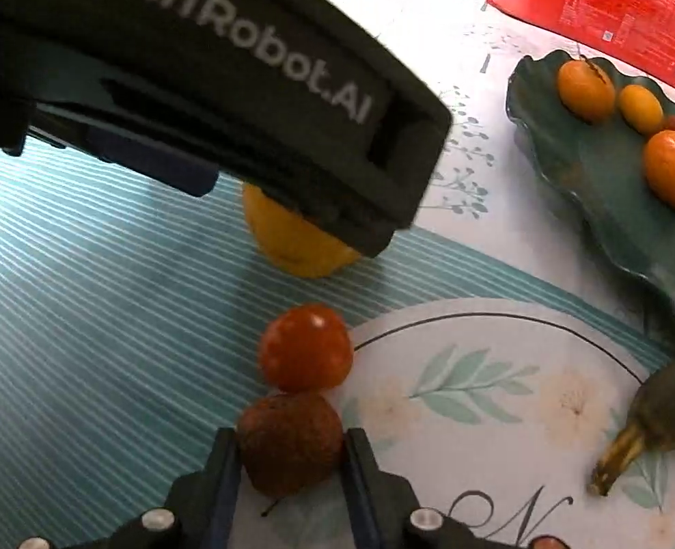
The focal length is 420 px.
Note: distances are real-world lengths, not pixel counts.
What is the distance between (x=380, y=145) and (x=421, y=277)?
105 mm

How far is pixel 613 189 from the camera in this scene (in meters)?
0.189

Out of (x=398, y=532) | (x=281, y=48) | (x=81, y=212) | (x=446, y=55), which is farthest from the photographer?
(x=446, y=55)

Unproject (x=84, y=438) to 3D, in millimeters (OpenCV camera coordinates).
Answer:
(-91, 57, 122)

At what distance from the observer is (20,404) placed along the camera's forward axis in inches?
5.01

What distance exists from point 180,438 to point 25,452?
0.069 m

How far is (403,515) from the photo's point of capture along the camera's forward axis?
7.5cm

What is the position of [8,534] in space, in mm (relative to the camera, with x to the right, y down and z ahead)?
(-123, 95, 97)

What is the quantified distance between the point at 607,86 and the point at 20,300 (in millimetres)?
342

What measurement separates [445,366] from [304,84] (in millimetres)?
113

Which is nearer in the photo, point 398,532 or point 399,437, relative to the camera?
point 398,532

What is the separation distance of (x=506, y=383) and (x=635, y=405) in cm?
5.2

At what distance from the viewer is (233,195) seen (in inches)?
7.29

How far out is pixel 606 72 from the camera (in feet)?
0.776

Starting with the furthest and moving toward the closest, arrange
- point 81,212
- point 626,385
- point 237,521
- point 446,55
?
point 446,55
point 81,212
point 626,385
point 237,521

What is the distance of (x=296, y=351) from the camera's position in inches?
4.72

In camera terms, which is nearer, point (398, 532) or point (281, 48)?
point (281, 48)

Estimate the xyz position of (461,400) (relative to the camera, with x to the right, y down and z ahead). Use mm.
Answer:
(43, 41, 133)

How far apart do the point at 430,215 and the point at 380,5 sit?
27.3 centimetres

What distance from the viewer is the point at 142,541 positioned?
0.190 ft

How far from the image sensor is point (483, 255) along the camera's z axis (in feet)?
0.547

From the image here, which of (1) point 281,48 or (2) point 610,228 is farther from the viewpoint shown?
(2) point 610,228

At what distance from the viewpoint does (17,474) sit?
0.365 ft
